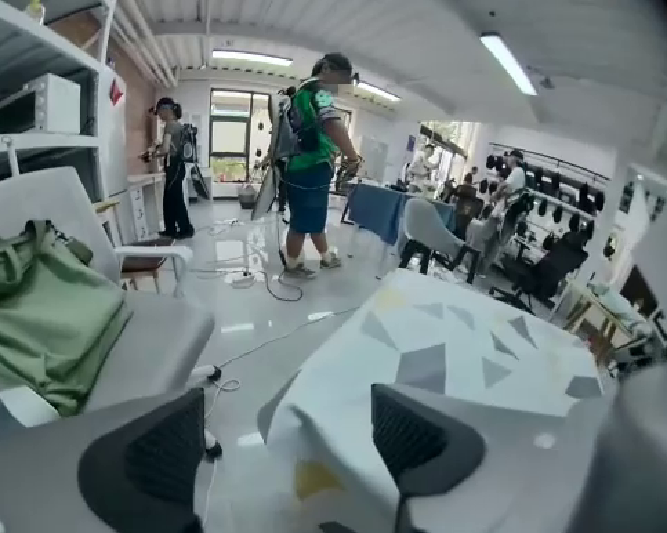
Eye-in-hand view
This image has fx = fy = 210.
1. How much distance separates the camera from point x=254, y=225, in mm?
About 2841 mm from the camera.
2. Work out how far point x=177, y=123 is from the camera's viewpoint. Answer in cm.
152.9 cm or so.
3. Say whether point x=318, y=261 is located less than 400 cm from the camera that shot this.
yes
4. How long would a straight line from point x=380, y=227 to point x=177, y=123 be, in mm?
About 2231 mm apart.
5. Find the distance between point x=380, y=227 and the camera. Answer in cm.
184.7 cm, roughly.
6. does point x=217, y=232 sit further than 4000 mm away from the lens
no
